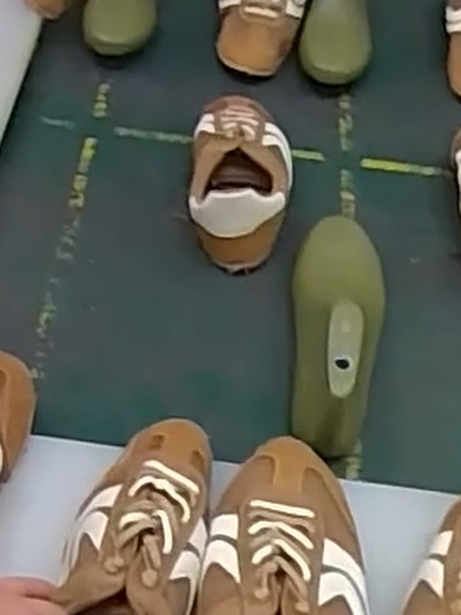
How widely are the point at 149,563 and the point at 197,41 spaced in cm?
73.3

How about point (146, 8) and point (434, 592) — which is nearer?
point (434, 592)

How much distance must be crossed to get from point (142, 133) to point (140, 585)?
56.8 centimetres

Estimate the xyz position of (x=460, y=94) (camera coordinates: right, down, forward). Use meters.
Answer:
(0.261, -0.243, 1.077)

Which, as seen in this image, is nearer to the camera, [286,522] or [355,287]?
[286,522]

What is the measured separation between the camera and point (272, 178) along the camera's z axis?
2.846 ft

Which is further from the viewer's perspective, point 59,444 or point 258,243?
point 258,243

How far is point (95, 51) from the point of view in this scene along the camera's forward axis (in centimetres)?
102.7

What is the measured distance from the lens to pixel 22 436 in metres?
0.65

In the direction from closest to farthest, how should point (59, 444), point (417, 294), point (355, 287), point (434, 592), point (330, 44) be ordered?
point (434, 592) < point (59, 444) < point (355, 287) < point (417, 294) < point (330, 44)

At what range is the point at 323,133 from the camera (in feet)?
3.31

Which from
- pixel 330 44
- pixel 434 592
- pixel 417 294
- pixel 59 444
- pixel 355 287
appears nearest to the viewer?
pixel 434 592

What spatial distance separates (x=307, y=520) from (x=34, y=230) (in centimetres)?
40.6

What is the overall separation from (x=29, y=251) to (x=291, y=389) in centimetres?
28.5

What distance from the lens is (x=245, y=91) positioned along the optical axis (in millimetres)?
1020

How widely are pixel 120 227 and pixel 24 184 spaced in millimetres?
106

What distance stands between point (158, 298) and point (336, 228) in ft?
0.60

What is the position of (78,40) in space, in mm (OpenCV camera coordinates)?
(-173, -302, 1032)

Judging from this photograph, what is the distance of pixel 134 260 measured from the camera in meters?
0.85

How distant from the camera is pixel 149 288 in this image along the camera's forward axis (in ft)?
2.71

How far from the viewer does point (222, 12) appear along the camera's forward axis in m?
1.09

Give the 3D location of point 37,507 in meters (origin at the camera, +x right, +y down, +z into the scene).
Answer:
(-0.140, 0.145, 0.644)

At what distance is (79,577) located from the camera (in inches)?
21.00
